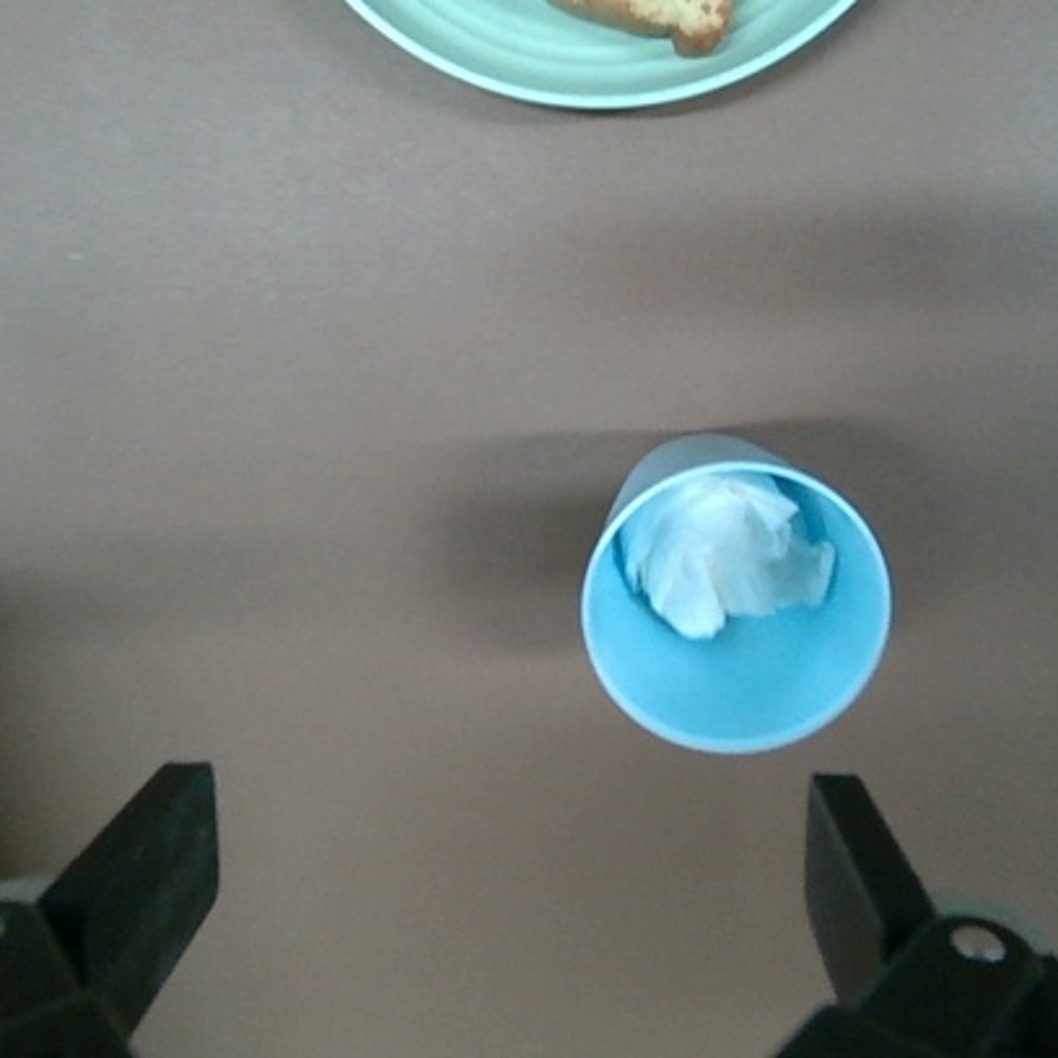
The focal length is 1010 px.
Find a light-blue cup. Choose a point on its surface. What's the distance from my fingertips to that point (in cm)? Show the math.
Where the fingertips would meet: pixel (513, 826), depth ≈ 16.4 cm
Light-blue cup: pixel (755, 688), depth ≈ 28.4 cm
Ahead = object depth - fingertip depth = 28.4 - 16.4 = 12.0 cm
Right of the fingertips ≈ 6.1 cm
Down from the fingertips ≈ 0.6 cm
Total distance = sqrt(ahead^2 + right^2 + down^2) = sqrt(12.0^2 + 6.1^2 + 0.6^2) = 13.5 cm
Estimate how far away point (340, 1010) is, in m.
0.377
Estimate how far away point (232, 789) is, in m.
0.357
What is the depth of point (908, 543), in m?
0.332
